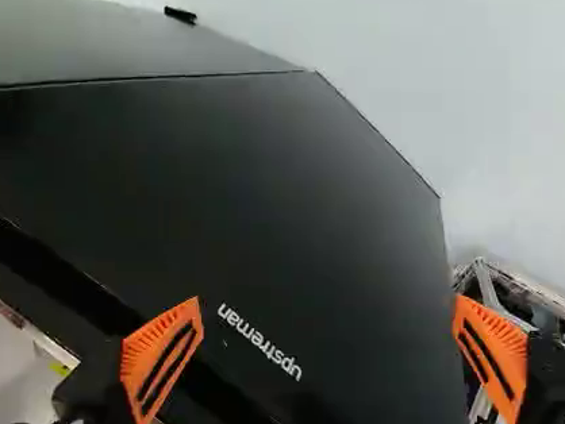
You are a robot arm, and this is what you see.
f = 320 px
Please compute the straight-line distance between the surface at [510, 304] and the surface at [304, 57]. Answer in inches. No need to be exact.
32 in
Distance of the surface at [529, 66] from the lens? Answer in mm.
653 mm
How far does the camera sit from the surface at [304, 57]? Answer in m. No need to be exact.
0.84 m
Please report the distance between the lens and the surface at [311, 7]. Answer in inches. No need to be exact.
31 in
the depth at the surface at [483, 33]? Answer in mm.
667 mm
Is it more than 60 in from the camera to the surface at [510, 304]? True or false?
False
